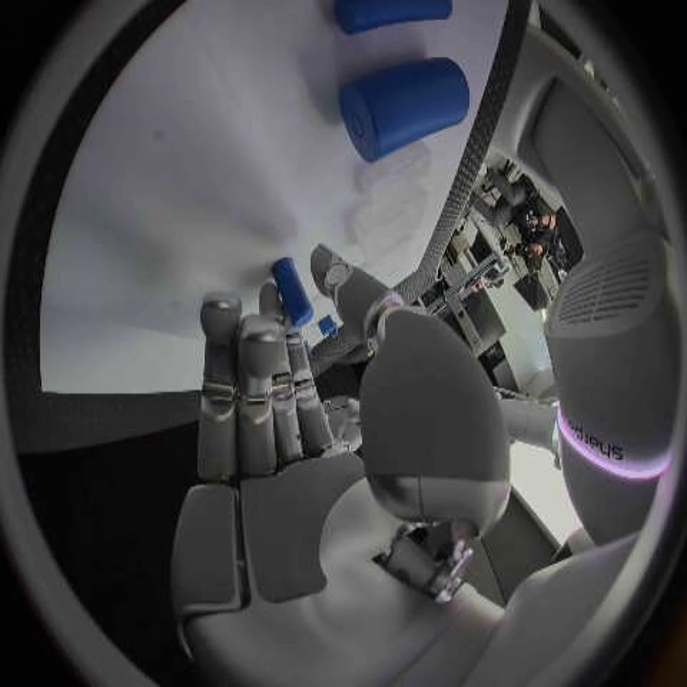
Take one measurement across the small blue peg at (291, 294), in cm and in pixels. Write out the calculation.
Physical size ≈ 4.1 cm
Edges: (277, 261), (304, 325)
Size in the image = √((304 - 277)² + (325 - 261)²) = 69 px
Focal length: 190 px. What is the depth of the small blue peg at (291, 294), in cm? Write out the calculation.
Distance = focal length × physical size / size in the image = 190 × 4.1 / 69 = 11.3 cm
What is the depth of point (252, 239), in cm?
10.3
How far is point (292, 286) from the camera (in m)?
0.119
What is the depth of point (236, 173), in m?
0.067
